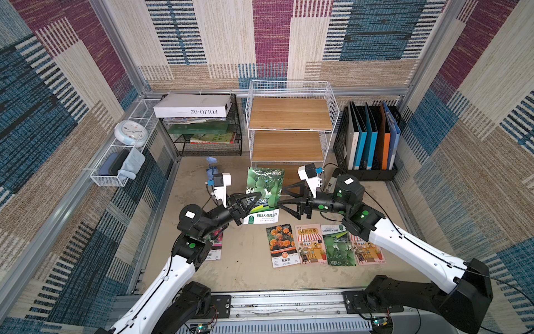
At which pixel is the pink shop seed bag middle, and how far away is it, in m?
(311, 249), 0.878 m
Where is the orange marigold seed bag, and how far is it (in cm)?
(283, 248), 88.0 cm
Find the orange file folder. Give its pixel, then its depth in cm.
(385, 154), 97.1 cm
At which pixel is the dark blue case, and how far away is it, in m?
(110, 167), 0.651 m
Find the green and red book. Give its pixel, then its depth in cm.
(229, 139), 103.1 cm
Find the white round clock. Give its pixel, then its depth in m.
(134, 133), 0.770 m
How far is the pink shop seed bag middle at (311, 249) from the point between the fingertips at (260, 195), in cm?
40.4
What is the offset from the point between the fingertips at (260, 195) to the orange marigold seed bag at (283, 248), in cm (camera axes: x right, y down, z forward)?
8.6, 24.5, 24.6
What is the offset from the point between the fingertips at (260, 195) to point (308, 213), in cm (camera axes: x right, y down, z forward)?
13.8, 4.7, -4.2
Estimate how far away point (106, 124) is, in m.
0.748
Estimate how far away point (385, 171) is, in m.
1.042
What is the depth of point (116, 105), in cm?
79.6
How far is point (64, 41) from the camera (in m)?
0.593
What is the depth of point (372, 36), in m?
0.803
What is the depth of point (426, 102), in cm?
88.3
